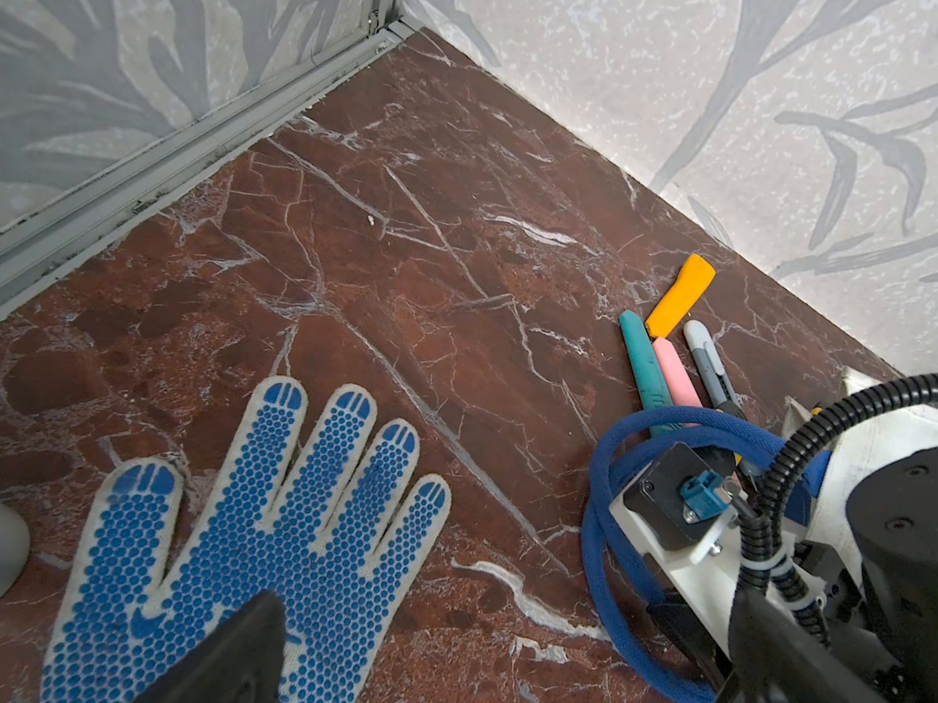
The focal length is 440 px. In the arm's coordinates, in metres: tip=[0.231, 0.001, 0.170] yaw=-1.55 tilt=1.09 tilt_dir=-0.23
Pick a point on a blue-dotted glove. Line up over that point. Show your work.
Blue-dotted glove: at (265, 522)
Spot straight below the gripper: (373, 645)
Error right in the image ≈ -0.061 m
Error up in the image ≈ 0.049 m
Image right, in the arm's axes = (cos(yaw), sin(yaw)) = (cos(-1.55), sin(-1.55)) = (0.021, -1.000)
Image up, in the arm's axes = (-sin(yaw), cos(yaw)) = (1.000, 0.021)
Move = error right × image right + error up × image up = -0.061 × (0.021, -1.000) + 0.049 × (1.000, 0.021) = (0.048, 0.062) m
New position = tip + move = (0.231, 0.001) + (0.048, 0.062) = (0.279, 0.063) m
Distance to move = √(0.048² + 0.062²) = 0.078 m
Already lined up (within 0.02 m)? 0.078 ≥ 0.02, so no
